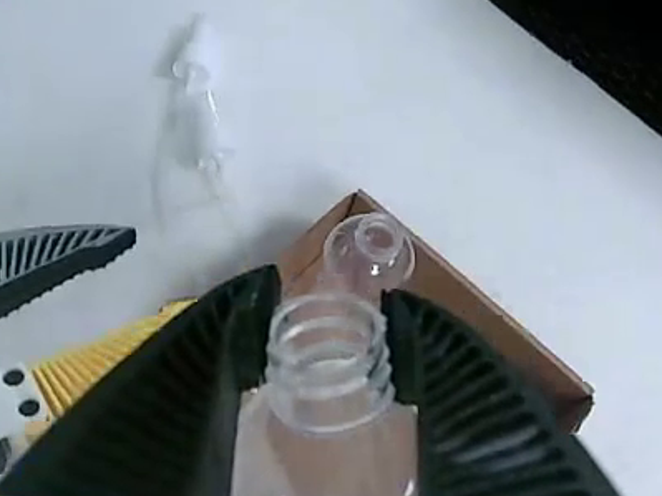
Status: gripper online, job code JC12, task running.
[request] Could you estimate how much farther point (589, 425) is from the camera than point (80, 438) in cm? Tell me briefly.
[reply] By about 32.4 cm.
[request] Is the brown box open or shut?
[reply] The brown box is open.
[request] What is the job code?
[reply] Job code JC12
[request] How far away from the viewer does the cardboard box at (477, 304) sit in cm? Answer in a sentence.
[reply] I'd estimate 40.6 cm.
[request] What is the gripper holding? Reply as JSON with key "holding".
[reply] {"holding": "clear bottle"}
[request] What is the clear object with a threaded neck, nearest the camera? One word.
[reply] Bottle
[request] At what distance from the camera does point (246, 12) appear in cm? Answer in a sentence.
[reply] I'd estimate 54.3 cm.
